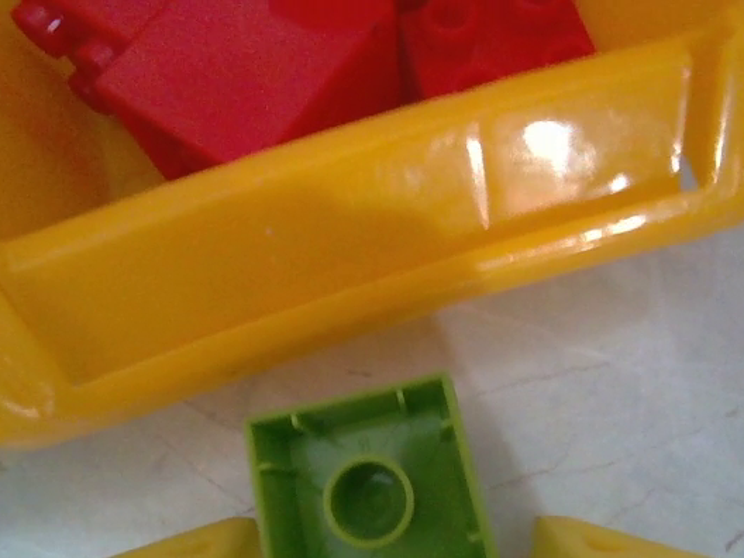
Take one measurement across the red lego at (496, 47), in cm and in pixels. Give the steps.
Physical size ≈ 3.3 cm
Opposite edges: (405, 47), (593, 47)
Size in pixels = 593 − 405 = 188 px
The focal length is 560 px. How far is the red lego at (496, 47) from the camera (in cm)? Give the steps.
Depth = focal length × physical size ÷ size in pixels = 560 × 3.3 ÷ 188 = 9.8 cm
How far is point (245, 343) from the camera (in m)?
0.075
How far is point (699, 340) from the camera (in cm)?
10.4
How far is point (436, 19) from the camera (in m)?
0.098
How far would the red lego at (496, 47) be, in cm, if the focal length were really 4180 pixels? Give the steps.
Depth = focal length × physical size ÷ size in pixels = 4180 × 3.3 ÷ 188 = 73.4 cm
